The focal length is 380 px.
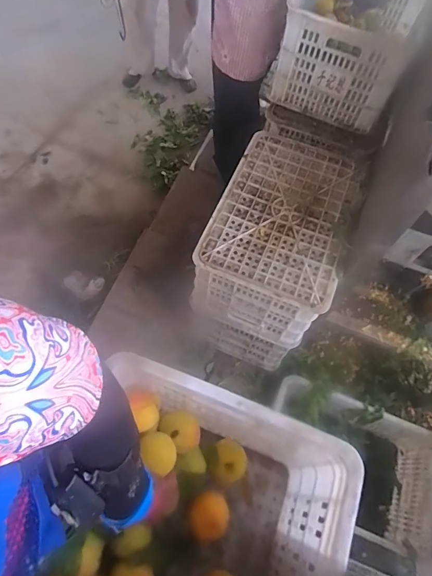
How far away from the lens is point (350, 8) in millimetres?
1258

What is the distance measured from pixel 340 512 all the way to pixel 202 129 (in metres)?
1.880

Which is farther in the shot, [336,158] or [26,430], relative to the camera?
[336,158]

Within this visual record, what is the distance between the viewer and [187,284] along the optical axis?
145.6cm

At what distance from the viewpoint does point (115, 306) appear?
4.852 ft

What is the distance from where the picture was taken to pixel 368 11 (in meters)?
1.194

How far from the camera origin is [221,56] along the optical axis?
114.1 centimetres

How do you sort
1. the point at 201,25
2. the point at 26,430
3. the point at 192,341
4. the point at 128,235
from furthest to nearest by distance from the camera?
1. the point at 201,25
2. the point at 128,235
3. the point at 192,341
4. the point at 26,430

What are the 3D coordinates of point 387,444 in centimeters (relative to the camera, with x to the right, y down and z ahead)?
(63.7, 58.0, 142.6)

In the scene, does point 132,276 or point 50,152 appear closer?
point 132,276

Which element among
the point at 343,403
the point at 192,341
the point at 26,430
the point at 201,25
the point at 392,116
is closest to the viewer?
the point at 26,430

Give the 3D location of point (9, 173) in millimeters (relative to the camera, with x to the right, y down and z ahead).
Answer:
(-1101, -612, 1962)

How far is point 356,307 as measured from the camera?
1693mm

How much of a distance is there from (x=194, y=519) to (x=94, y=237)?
1.325m

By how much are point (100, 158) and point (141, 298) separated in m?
0.973

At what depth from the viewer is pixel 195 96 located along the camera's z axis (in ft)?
7.390

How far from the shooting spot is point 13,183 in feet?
5.778

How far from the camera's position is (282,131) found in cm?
110.4

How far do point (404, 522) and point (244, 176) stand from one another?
1169 millimetres

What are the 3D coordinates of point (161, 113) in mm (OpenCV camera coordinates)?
(-305, -978, 2065)

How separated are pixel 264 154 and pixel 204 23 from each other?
1328mm

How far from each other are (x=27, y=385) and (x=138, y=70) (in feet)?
7.975

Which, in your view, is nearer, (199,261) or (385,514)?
(199,261)
